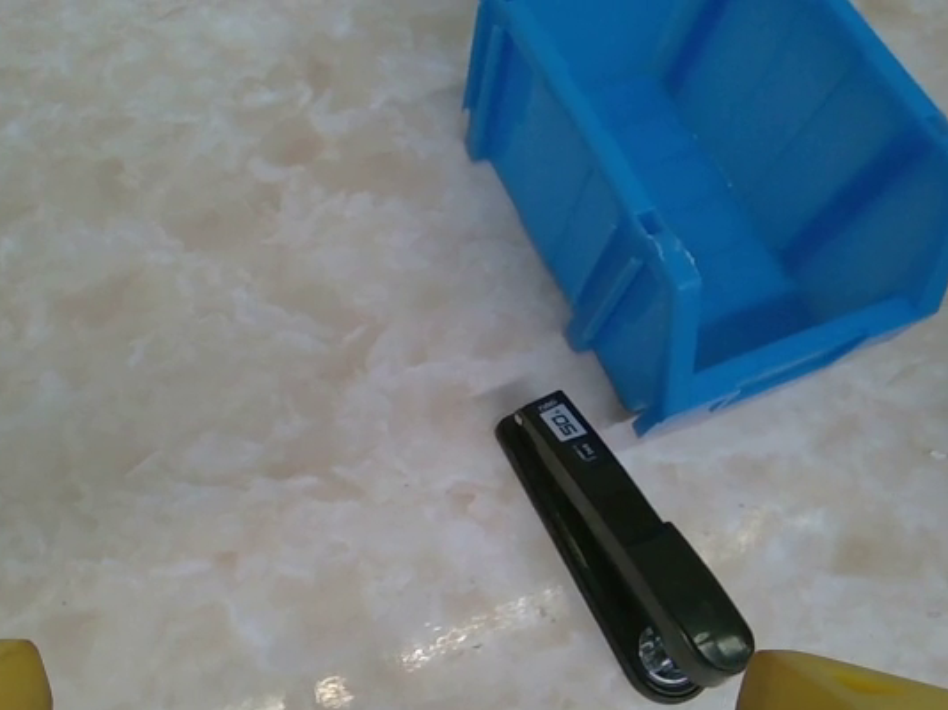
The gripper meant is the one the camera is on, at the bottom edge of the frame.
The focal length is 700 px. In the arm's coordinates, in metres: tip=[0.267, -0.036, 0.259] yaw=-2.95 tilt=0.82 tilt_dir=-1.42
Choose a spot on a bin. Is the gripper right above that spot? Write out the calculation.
Bin: at (737, 183)
Going straight down, the gripper lands at: (373, 693)
Gap right in the image ≈ 0.215 m
Gap up in the image ≈ 0.285 m
Image right, in the arm's axes = (cos(yaw), sin(yaw)) = (cos(-2.95), sin(-2.95)) = (-0.982, -0.190)
Image up, in the arm's axes = (-sin(yaw), cos(yaw)) = (0.190, -0.982)
Move = gap right × image right + gap up × image up = 0.215 × (-0.982, -0.190) + 0.285 × (0.190, -0.982) = (-0.157, -0.321) m
Goal = tip + move = (0.267, -0.036) + (-0.157, -0.321) = (0.110, -0.357) m
Length of the move = √((-0.157)² + (-0.321)²) = 0.357 m
Lined up (within 0.02 m)? 0.357 ≥ 0.02, so no
